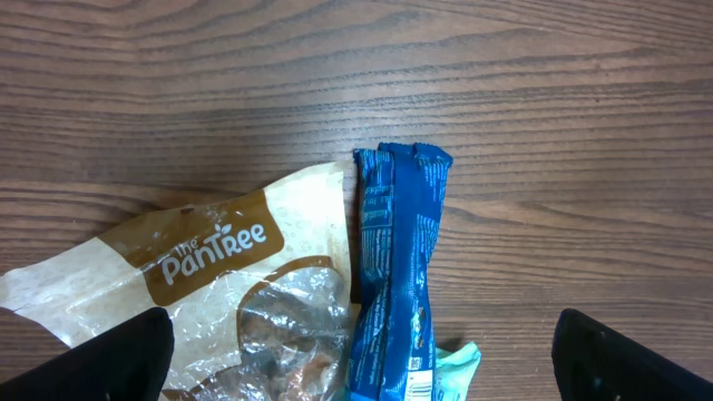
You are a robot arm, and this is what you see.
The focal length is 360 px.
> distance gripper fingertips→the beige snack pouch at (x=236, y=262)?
approximately 109 mm
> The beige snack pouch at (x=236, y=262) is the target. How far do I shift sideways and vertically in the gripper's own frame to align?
left 62 mm; down 37 mm
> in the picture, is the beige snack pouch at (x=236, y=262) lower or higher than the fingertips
higher
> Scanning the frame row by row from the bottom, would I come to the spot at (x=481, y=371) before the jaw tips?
yes
